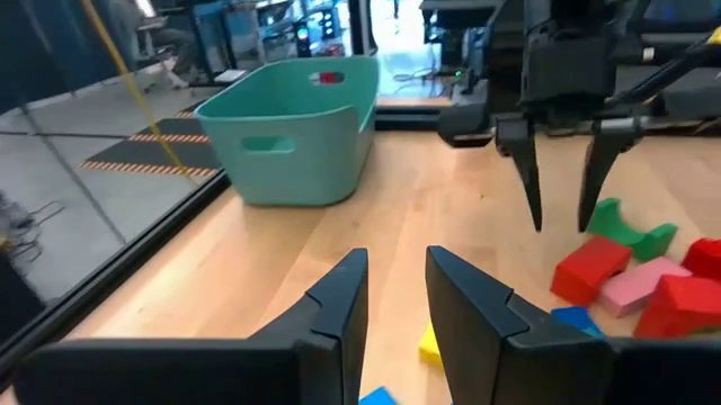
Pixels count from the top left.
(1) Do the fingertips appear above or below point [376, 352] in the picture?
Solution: above
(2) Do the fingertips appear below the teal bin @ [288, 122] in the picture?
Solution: yes
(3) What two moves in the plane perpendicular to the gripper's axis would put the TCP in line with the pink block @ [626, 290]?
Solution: 0.191 metres to the right, 0.099 metres down
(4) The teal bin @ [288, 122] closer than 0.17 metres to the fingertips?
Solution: no
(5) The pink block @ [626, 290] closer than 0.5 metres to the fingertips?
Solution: yes
